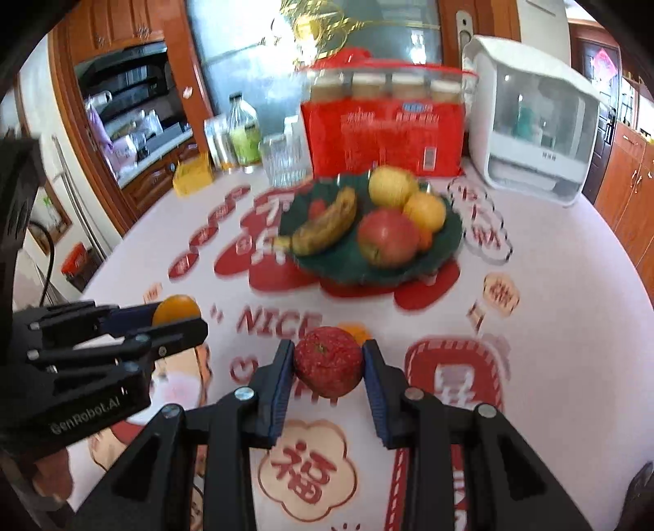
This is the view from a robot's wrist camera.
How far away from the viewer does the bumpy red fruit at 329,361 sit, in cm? 10.0
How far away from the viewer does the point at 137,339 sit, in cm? 9.1
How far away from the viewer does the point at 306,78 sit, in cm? 30.7
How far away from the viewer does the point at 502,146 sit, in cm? 29.5
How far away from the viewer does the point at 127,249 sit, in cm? 42.0
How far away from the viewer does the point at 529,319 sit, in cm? 20.6
